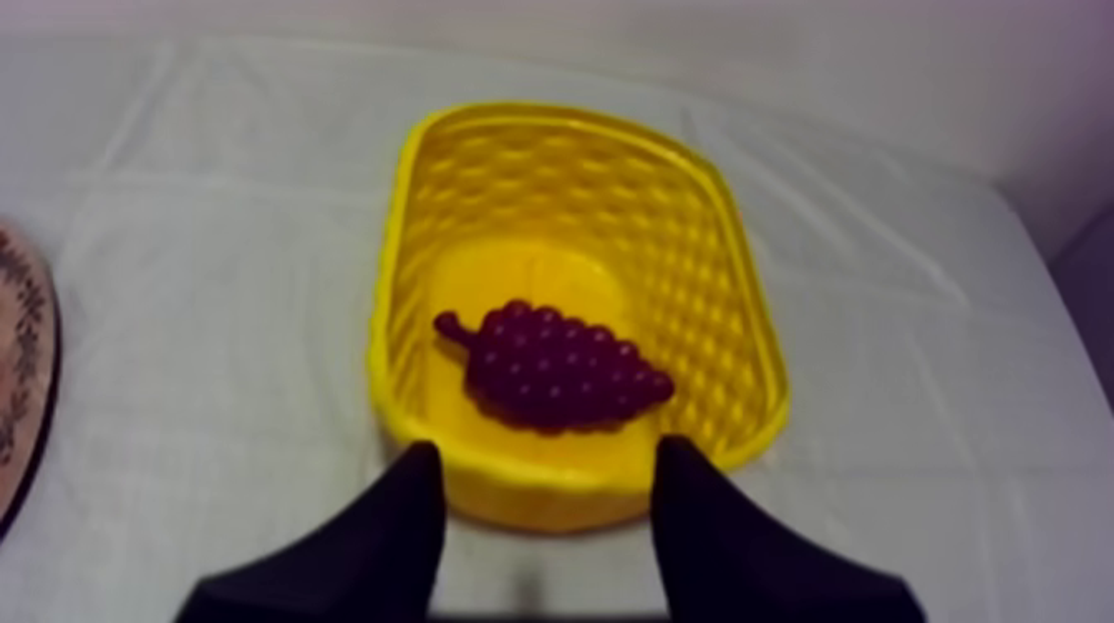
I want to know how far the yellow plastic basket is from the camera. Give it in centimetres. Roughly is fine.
Looking through the camera, the yellow plastic basket is about 41 centimetres away.
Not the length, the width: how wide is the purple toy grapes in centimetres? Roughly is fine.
A grasp on the purple toy grapes requires a jaw opening of about 6 centimetres.
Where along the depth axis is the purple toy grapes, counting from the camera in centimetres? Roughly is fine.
The range from the camera to the purple toy grapes is 34 centimetres.
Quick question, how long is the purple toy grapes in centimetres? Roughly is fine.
Based on the photo, the length of the purple toy grapes is estimated at 11 centimetres.
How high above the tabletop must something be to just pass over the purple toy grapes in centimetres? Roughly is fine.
Measured up from the tabletop, the highest point of the purple toy grapes is at 3 centimetres.
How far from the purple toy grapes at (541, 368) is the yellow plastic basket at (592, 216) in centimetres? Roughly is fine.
The yellow plastic basket at (592, 216) and the purple toy grapes at (541, 368) are 12 centimetres apart.
